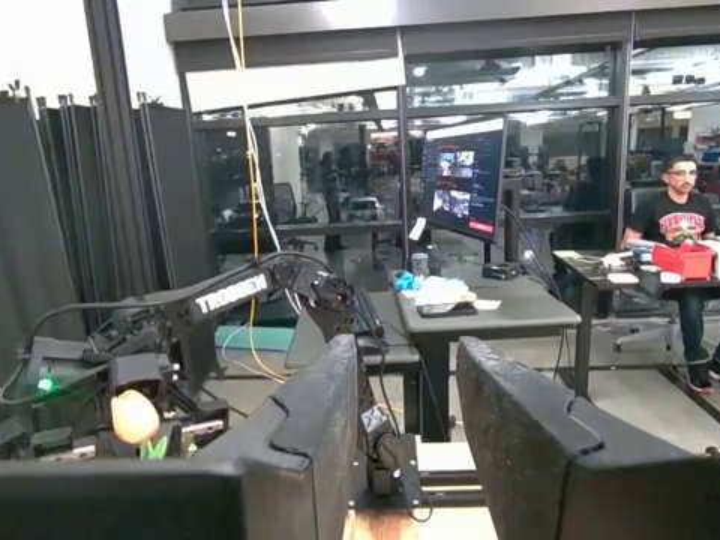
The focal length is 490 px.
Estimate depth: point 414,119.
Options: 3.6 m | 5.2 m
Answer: 3.6 m
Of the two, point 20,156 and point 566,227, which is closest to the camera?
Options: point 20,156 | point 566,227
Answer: point 20,156
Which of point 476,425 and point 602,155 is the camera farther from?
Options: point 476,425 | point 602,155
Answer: point 602,155
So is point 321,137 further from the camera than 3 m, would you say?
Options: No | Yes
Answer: Yes
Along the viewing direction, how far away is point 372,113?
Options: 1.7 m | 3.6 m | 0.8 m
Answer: 3.6 m
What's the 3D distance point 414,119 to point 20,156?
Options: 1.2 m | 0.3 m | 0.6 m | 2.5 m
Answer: 2.5 m
